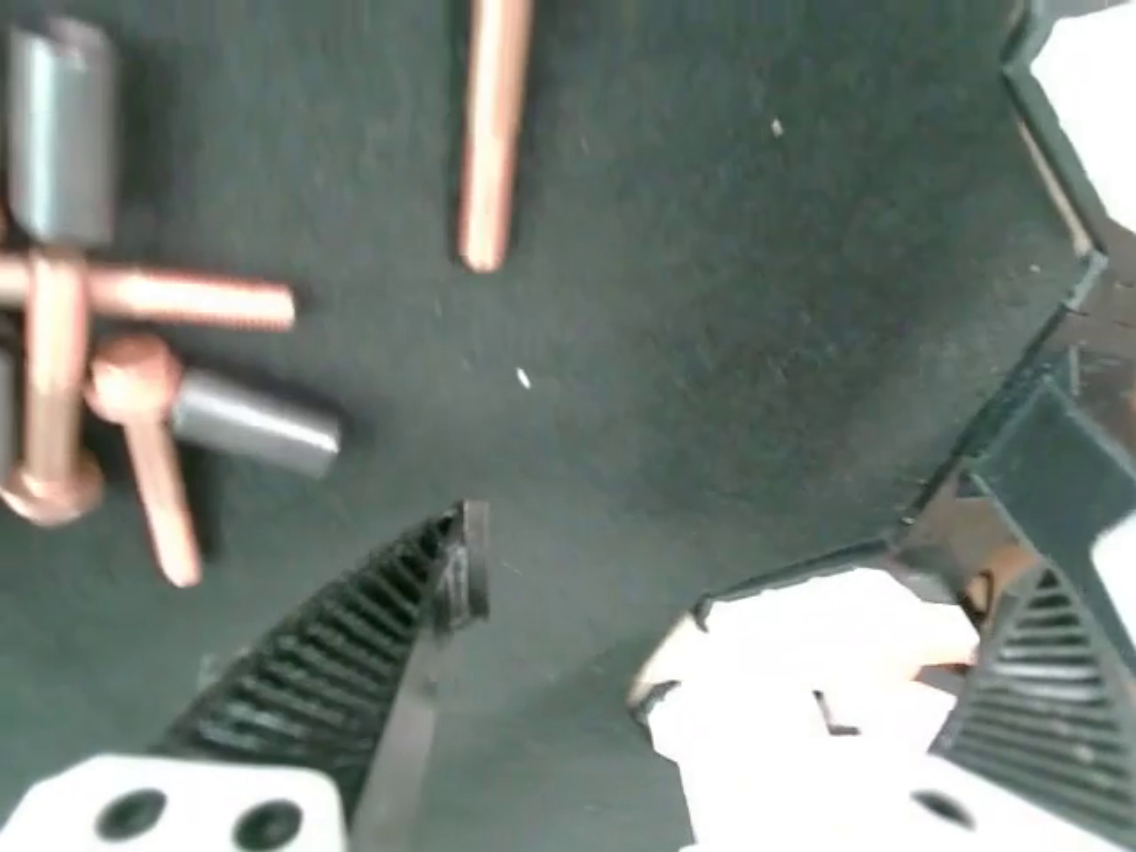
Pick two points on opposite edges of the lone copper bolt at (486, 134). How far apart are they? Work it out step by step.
Real size ≈ 1.0 cm
Opposite edges: (465, 133), (516, 137)
Apparent size = √((516 - 465)² + (137 - 133)²) = 51 px
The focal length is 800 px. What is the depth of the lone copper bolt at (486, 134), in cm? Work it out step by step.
Depth = focal length × real size / apparent size = 800 × 1.0 / 51 = 15.7 cm
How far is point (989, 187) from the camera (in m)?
0.176
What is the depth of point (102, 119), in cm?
15.1
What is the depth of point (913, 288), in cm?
18.7
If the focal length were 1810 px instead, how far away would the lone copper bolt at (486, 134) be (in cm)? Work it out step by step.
Depth = focal length × real size / apparent size = 1810 × 1.0 / 51 = 35.5 cm
